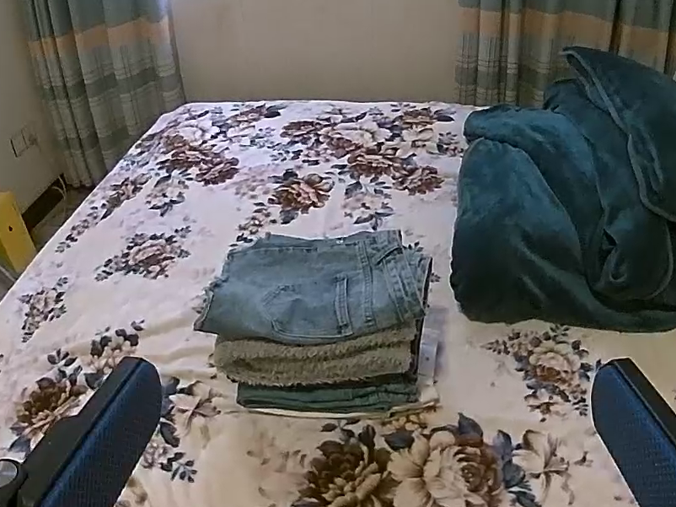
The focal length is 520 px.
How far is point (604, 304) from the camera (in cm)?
101.9
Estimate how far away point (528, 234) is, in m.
1.046
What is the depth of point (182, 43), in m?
2.231
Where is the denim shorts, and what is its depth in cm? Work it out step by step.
Position in the image: (282, 288)
Edges: (208, 292), (427, 284)
Span in pixels = √((427 − 208)² + (292 − 284)²) = 219 px
Physical span ≈ 35.1 cm
Distance from the camera = focal length × physical span / span in pixels = 520 × 35.1 / 219 = 83.3 cm
